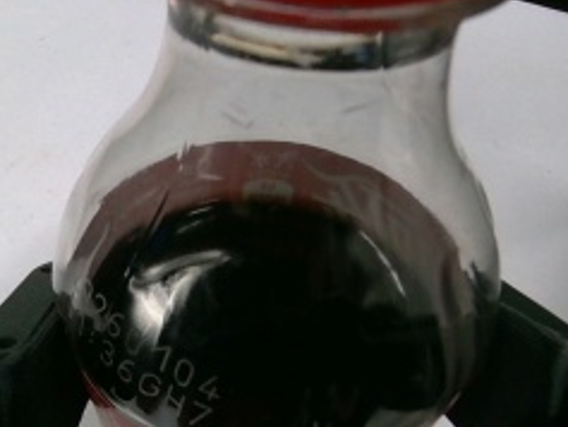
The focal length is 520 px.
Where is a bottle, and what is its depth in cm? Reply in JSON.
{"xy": [276, 281], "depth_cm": 6.7}
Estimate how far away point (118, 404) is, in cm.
7.6
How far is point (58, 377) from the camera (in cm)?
8.6
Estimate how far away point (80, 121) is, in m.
0.28
